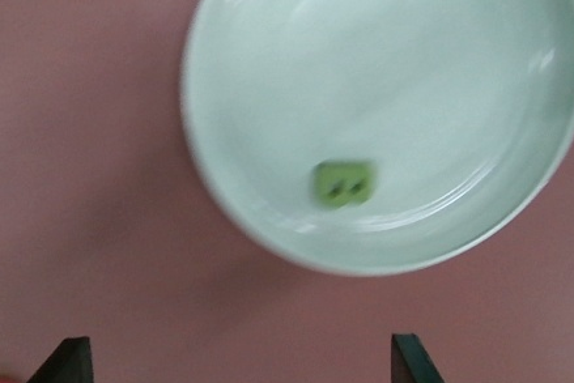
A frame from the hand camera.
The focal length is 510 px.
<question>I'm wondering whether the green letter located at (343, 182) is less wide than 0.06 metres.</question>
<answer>yes</answer>
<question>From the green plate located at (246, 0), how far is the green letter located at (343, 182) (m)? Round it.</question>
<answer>Somewhere around 0.11 metres.</answer>
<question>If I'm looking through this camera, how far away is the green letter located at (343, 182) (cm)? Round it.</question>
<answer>The camera is 27 centimetres from the green letter located at (343, 182).</answer>
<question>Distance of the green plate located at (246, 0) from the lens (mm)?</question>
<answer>242 millimetres.</answer>
